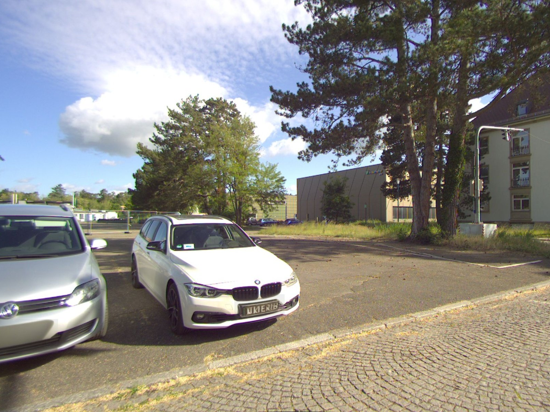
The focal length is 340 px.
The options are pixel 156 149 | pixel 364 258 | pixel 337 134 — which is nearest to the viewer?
pixel 364 258

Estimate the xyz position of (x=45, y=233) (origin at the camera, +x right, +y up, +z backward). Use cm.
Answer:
(-344, -40, -535)

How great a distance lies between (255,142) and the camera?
44854mm

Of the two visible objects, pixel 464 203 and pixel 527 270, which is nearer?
pixel 527 270

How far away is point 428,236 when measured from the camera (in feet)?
50.9

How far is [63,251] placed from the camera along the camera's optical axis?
4265mm

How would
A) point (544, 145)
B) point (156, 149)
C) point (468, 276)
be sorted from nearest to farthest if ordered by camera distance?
point (468, 276)
point (544, 145)
point (156, 149)

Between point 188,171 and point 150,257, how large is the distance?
42.6m

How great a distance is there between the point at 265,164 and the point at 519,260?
1478 inches

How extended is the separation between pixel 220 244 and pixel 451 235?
43.3 ft

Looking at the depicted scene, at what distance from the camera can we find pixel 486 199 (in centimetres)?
3999

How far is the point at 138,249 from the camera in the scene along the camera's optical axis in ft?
21.1

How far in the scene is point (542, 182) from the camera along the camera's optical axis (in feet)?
114

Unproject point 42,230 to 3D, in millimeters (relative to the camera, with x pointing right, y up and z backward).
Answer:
(-3488, -360, -5335)

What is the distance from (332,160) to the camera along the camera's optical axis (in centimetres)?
1418

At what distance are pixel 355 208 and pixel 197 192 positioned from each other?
27821mm

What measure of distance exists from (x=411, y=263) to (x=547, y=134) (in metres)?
36.7

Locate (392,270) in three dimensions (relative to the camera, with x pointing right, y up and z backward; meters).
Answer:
(3.02, -1.60, -8.50)

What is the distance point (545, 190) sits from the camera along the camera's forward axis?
34.5m

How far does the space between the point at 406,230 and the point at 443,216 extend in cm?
268

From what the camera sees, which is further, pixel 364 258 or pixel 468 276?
pixel 364 258

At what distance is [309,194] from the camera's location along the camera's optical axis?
7350cm

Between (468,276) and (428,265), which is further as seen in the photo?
(428,265)
